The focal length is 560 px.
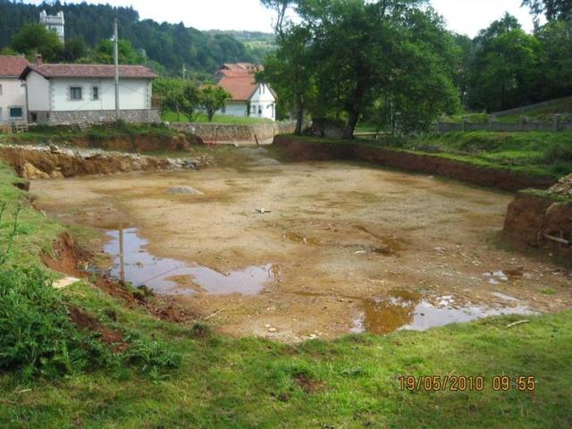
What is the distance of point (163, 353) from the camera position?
21.1 ft

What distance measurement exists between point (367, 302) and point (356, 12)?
94.6 ft

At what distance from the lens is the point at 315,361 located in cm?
698

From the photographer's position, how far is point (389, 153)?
3594cm

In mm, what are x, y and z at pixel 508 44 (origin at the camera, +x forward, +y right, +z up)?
(43500, 17219, 13200)

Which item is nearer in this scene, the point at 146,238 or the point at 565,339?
the point at 565,339

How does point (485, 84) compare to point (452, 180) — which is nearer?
point (452, 180)

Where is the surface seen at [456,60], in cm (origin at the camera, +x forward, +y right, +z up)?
(3778, 1146, 1038)

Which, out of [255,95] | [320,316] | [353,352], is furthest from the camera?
[255,95]

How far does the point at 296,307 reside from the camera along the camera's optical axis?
443 inches

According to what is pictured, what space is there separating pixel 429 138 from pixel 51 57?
152ft

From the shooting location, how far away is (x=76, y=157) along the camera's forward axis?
102 ft

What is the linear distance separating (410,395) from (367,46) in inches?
1298

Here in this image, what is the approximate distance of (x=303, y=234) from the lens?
1766 centimetres

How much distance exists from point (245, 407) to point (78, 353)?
1.93 metres

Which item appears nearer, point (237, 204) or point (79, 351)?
point (79, 351)

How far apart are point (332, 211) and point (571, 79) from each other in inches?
1064

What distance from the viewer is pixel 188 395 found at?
5812 mm

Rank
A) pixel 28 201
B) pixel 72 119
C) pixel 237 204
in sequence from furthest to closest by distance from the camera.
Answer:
pixel 72 119 → pixel 237 204 → pixel 28 201

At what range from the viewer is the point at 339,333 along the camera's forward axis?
32.3 feet

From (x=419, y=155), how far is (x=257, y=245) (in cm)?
1977

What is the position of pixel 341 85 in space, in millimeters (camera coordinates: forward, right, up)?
(39312, 3914, 9049)

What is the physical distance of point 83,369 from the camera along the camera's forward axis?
19.8ft
